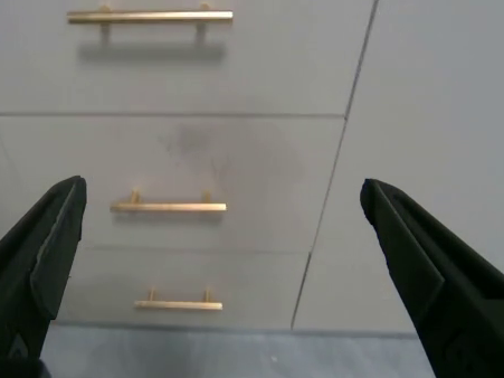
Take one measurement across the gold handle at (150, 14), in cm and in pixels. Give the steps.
Actual size ≈ 14.7 cm
Endpoints: (67, 16), (232, 14)
Size in the image = √((232 − 67)² + (16 − 14)²) = 165 px
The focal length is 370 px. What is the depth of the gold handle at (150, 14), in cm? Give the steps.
Distance from the camera = focal length × actual size / size in the image = 370 × 14.7 / 165 = 33.0 cm
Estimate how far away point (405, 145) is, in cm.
44.9
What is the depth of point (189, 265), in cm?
61.4
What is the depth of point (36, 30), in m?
0.36
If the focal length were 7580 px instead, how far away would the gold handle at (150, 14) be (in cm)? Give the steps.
Distance from the camera = focal length × actual size / size in the image = 7580 × 14.7 / 165 = 675.3 cm
